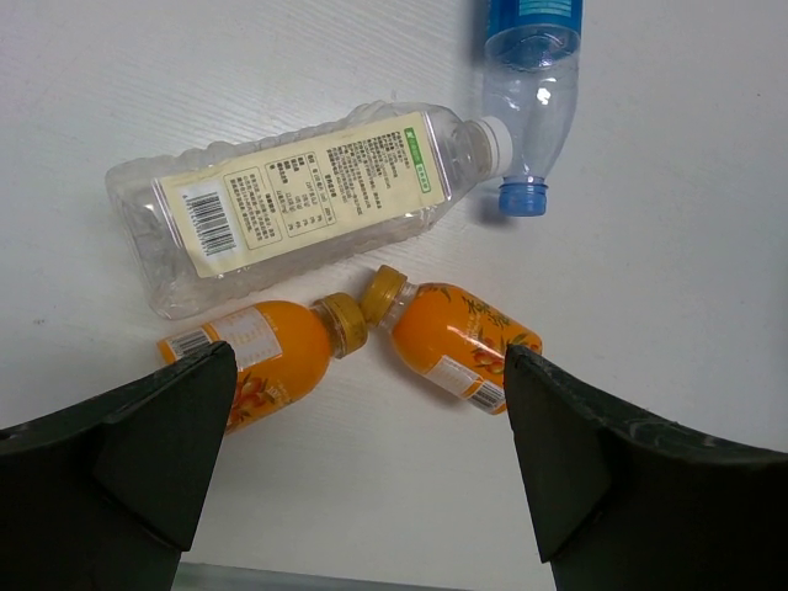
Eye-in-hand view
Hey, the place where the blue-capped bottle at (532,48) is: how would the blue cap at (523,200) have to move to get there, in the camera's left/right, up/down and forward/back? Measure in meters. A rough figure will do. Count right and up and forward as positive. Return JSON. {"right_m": 0.00, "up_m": 0.09, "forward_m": -0.02}
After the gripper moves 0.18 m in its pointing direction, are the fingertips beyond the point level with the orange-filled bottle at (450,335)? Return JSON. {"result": true}
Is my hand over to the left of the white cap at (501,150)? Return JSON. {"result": true}
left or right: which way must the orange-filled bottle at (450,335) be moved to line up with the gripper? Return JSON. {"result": "left"}
